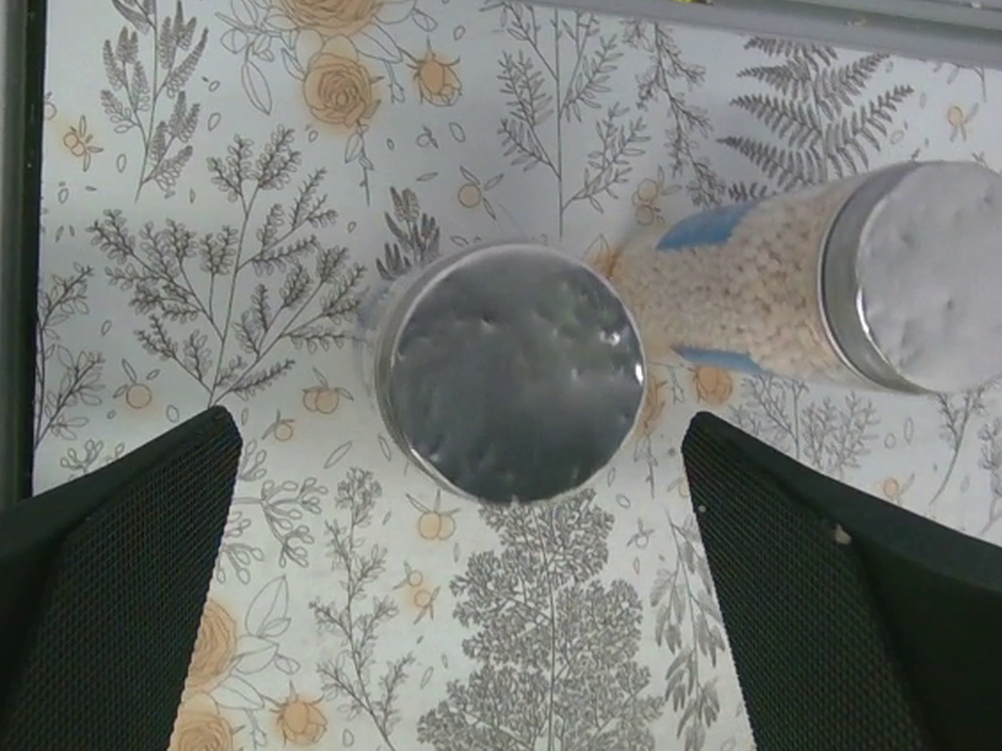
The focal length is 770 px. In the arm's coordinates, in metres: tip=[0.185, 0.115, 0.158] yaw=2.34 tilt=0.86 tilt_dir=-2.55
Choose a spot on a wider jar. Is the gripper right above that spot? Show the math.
Wider jar: pixel (860, 281)
Where the gripper would land: (456, 423)
Gap right in the image ≈ 0.095 m
Gap up in the image ≈ 0.031 m
Image right, in the arm's axes = (cos(yaw), sin(yaw)) = (cos(2.34), sin(2.34)) = (-0.696, 0.718)
Image up, in the arm's axes = (-sin(yaw), cos(yaw)) = (-0.718, -0.696)
Move = gap right · image right + gap up · image up = 0.095 · (-0.696, 0.718) + 0.031 · (-0.718, -0.696) = (-0.088, 0.047) m
New position = tip + move = (0.185, 0.115) + (-0.088, 0.047) = (0.097, 0.162) m
Length of the move = √((-0.088)² + 0.047²) = 0.100 m
Lined up (within 0.02 m)? 0.100 ≥ 0.02, so no
